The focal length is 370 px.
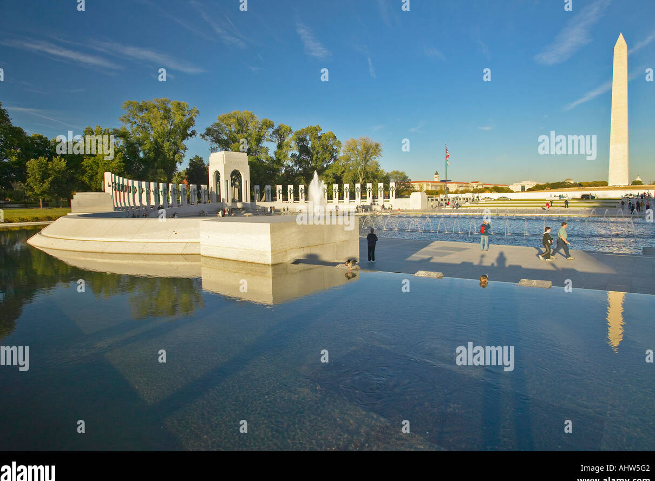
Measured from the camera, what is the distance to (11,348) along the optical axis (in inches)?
254

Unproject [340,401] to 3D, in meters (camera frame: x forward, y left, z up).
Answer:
(4.56, -0.16, -2.01)

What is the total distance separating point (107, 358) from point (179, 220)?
50.6ft

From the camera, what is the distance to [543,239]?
1454 centimetres

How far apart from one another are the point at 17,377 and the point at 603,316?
10.4 meters

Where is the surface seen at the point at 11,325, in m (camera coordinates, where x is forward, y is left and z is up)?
(7.74, 6.72, -1.82)

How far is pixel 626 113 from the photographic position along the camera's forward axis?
5354cm

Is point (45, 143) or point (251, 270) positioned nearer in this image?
point (251, 270)

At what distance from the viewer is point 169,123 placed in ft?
194

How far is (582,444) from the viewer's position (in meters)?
3.71

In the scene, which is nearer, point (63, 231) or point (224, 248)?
point (224, 248)

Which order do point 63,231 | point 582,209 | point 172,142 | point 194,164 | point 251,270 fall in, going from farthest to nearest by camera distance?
point 194,164, point 172,142, point 582,209, point 63,231, point 251,270

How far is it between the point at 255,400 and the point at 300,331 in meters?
2.42

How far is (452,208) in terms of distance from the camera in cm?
6702

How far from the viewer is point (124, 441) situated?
3851 millimetres

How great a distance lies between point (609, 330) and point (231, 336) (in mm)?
6940

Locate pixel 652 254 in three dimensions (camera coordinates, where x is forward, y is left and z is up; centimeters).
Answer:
(1484, -1310, -57)

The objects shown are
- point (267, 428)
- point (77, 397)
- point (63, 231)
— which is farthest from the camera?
point (63, 231)

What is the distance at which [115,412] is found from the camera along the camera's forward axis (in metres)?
4.36

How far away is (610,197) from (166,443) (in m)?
80.8

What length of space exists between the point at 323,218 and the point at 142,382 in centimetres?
1210

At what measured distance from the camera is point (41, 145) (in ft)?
192
